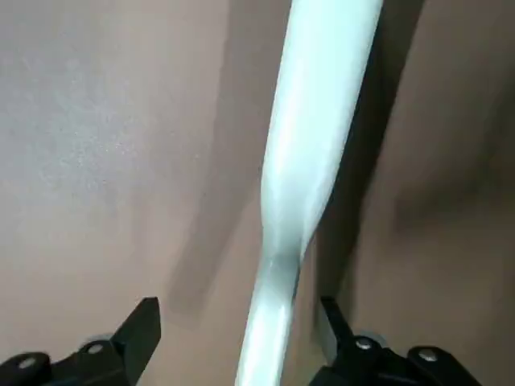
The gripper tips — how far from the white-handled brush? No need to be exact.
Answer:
133mm
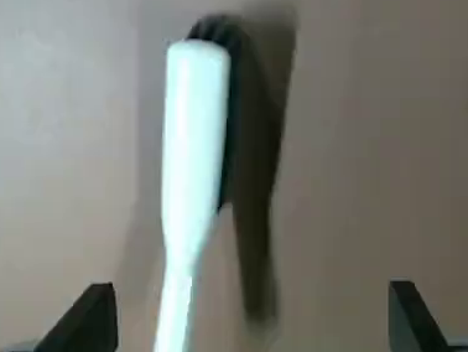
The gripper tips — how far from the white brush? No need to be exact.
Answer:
161mm
